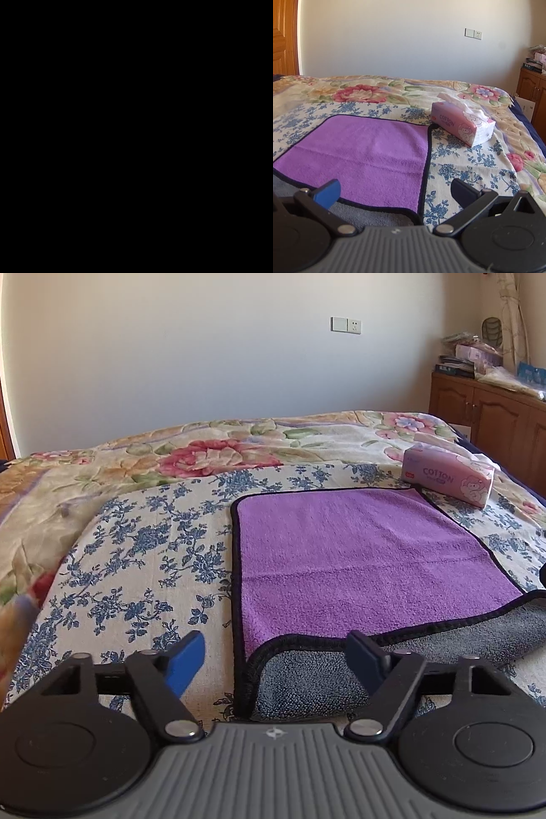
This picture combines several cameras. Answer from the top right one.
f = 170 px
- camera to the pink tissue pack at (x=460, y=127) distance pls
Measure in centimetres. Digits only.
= 38.8
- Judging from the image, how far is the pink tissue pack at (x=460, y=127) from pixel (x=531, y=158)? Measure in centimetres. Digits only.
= 25.9
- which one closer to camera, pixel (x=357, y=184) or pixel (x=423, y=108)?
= pixel (x=357, y=184)
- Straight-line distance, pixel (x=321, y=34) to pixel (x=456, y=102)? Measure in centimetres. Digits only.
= 187.9
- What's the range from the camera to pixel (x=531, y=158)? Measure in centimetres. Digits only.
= 40.3
